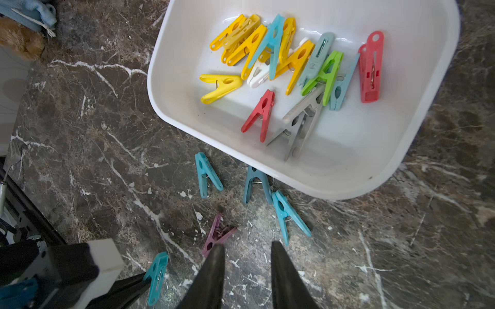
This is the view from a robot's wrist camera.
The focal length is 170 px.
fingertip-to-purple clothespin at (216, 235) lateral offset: left: 4.0 cm
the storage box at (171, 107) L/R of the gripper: left
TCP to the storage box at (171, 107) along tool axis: 14.1 cm
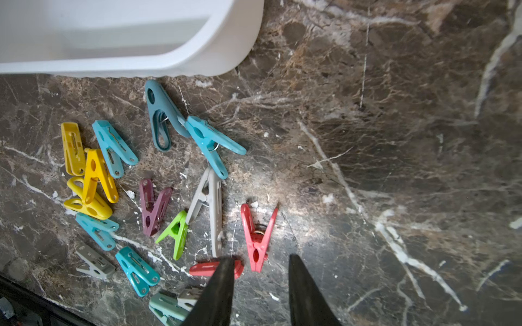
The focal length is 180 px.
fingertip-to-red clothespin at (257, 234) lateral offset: left: 0.3 cm
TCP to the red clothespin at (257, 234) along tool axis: 5.5 cm
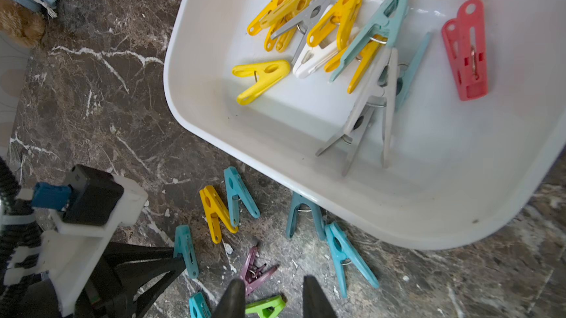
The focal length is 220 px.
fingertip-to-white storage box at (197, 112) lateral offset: left: 6.9 cm
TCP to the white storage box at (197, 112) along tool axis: 13.2 cm
